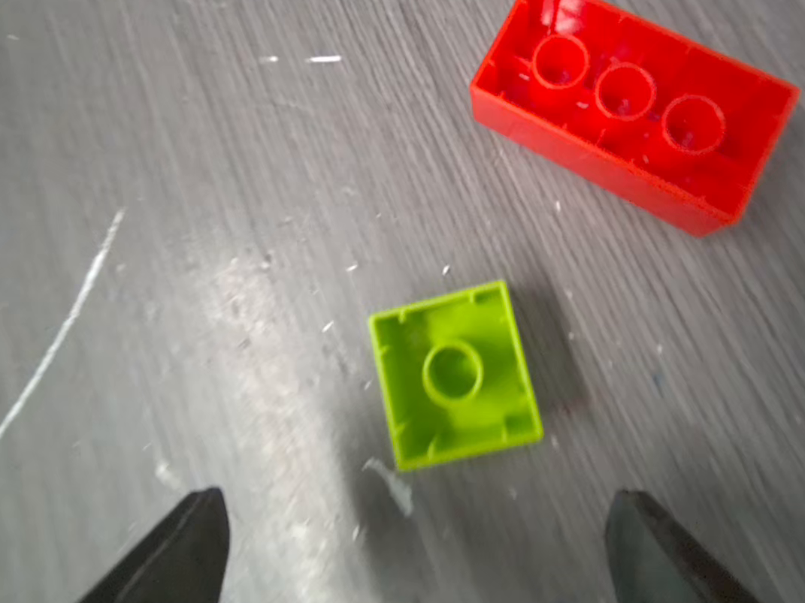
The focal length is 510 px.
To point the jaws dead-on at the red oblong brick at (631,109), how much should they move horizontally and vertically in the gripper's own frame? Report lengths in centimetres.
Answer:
right by 5 centimetres and up by 6 centimetres
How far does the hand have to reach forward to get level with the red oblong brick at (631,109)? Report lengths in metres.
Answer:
0.06 metres
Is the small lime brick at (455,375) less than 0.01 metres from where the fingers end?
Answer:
no
